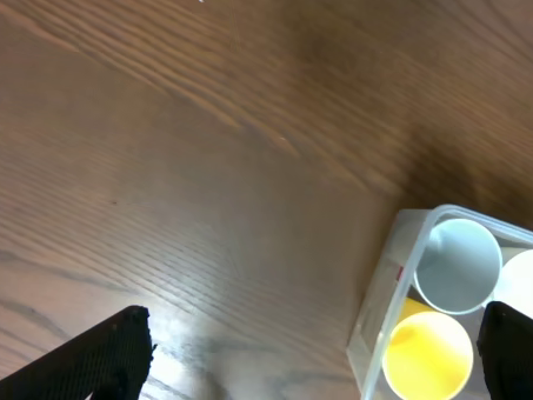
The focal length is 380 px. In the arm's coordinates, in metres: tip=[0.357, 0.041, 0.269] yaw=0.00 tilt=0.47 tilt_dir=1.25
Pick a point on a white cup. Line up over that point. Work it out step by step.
White cup: at (458, 272)
Spot straight below the gripper: (261, 219)
Error right in the picture ≈ 0.181 m
Error up in the picture ≈ -0.046 m
Picture right, in the arm's axes = (cos(yaw), sin(yaw)) = (cos(0.00), sin(0.00)) = (1.000, 0.000)
Picture up, in the arm's axes = (-sin(yaw), cos(yaw)) = (0.000, 1.000)
Move = error right * picture right + error up * picture up = 0.181 * (1.000, 0.000) + (-0.046) * (0.000, 1.000) = (0.181, -0.046) m
Target = tip + move = (0.357, 0.041) + (0.181, -0.046) = (0.538, -0.005) m
Length of the move = sqrt(0.181^2 + (-0.046)^2) = 0.187 m
Lined up before moving (within 0.02 m)? 0.187 >= 0.02, so no
